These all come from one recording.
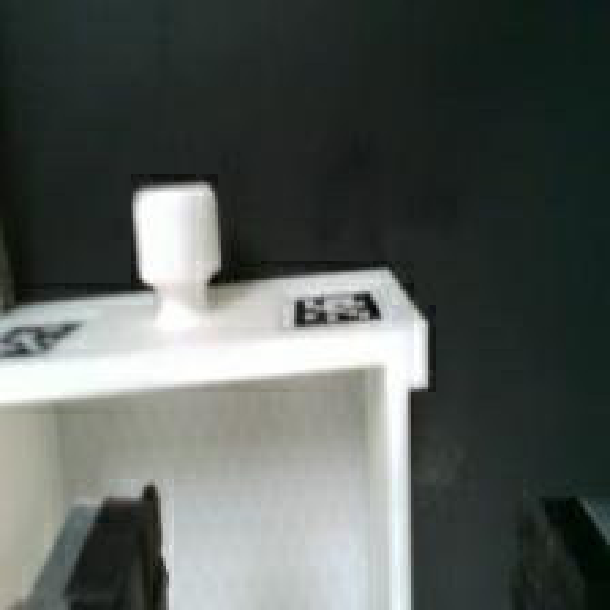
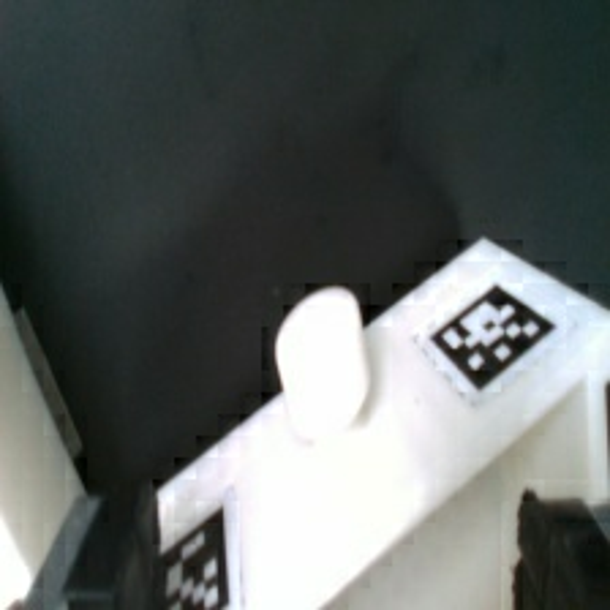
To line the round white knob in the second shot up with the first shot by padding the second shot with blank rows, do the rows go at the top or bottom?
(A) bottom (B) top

A

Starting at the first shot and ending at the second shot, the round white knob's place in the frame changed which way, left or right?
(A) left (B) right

B

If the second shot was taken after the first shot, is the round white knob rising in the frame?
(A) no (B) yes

A

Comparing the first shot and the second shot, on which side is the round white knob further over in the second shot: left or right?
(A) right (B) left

A

